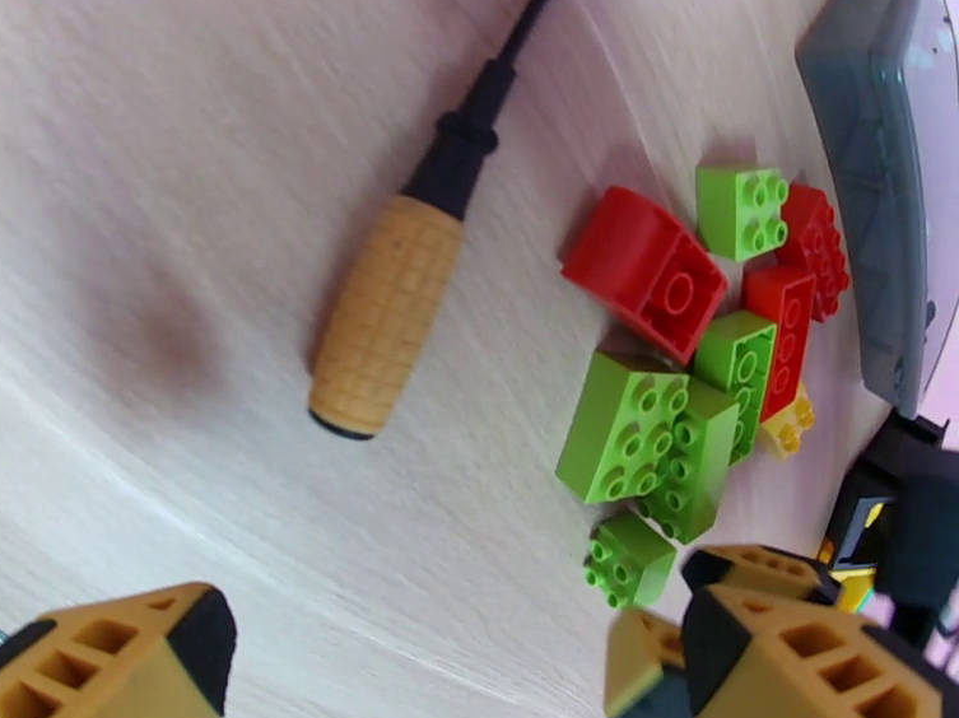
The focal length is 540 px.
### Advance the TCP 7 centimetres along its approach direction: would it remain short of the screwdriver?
Nope.

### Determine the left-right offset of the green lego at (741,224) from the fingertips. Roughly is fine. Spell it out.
Ten centimetres right.

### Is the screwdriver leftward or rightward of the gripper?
Left.

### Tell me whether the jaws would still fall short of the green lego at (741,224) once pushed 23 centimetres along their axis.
Nope.

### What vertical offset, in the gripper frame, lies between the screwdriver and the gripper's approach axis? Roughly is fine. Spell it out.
Four centimetres up.

